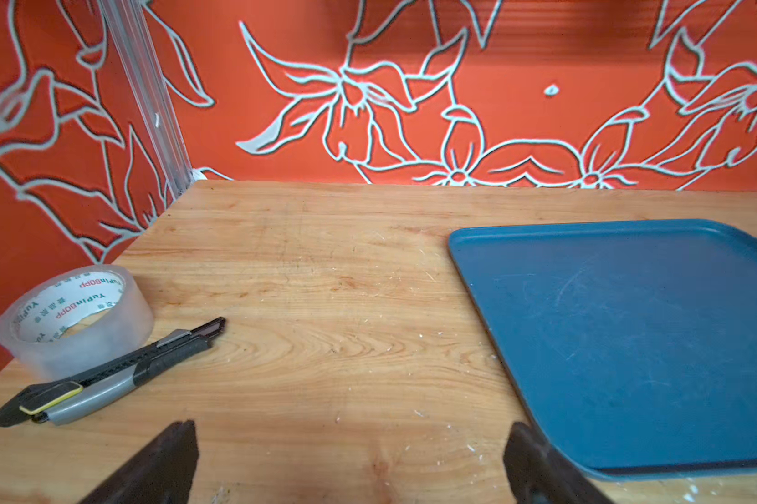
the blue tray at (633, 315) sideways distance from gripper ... Right 27 centimetres.
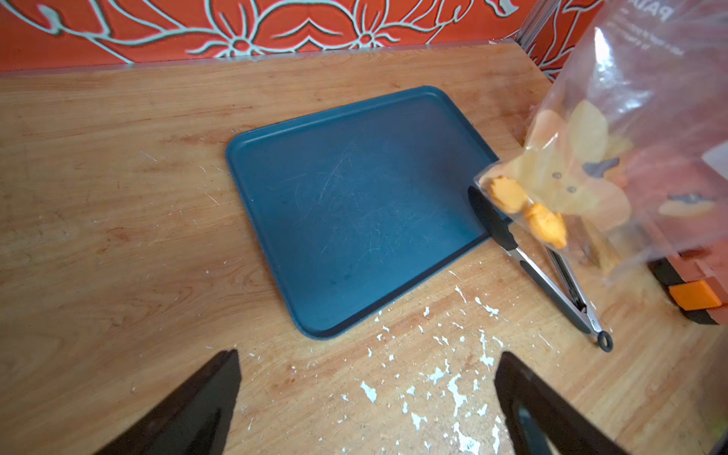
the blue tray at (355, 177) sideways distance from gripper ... Left 2 centimetres.
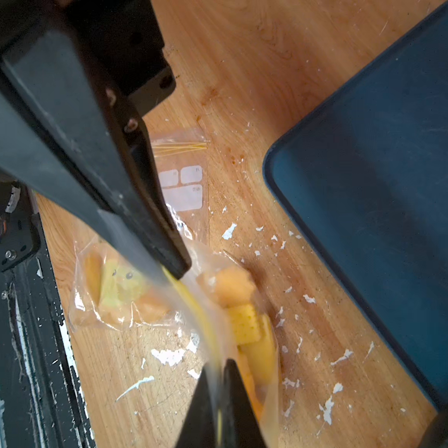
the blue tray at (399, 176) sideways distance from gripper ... Right 17 centimetres.
